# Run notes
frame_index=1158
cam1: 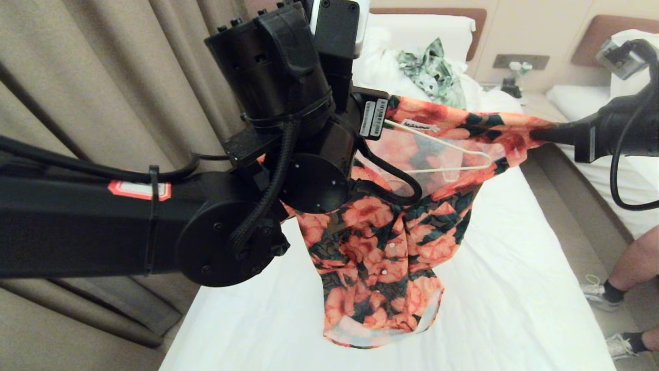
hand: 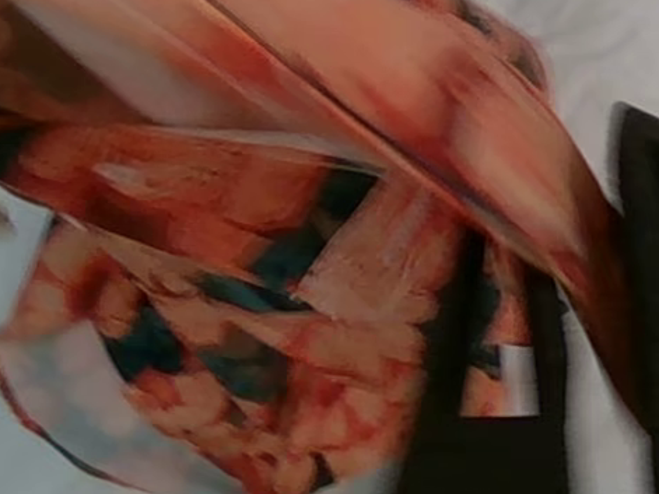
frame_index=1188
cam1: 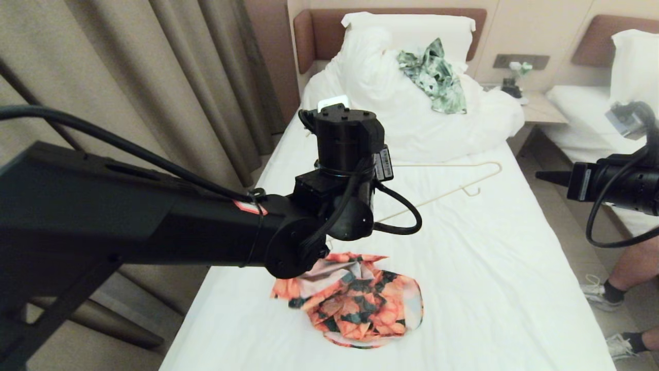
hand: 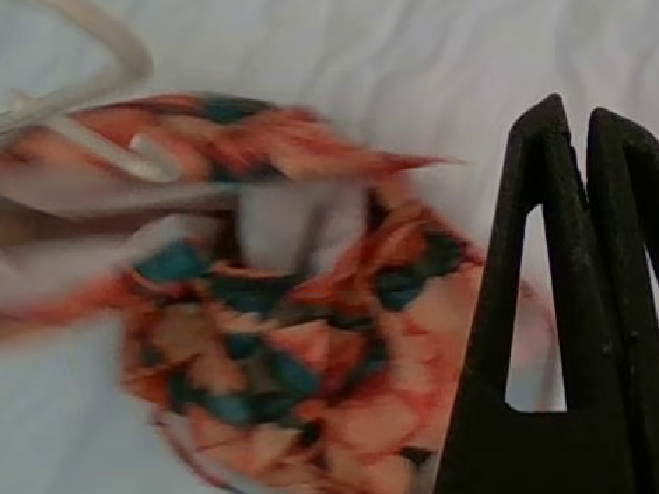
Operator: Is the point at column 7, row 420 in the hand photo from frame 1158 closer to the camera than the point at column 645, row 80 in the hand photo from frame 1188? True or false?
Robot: false
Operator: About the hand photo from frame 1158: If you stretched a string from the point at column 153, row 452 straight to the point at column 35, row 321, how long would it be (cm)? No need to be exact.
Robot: 12
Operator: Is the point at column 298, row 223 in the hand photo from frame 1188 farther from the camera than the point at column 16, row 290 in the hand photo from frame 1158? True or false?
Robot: false
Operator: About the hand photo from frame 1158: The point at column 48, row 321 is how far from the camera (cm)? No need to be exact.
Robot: 68
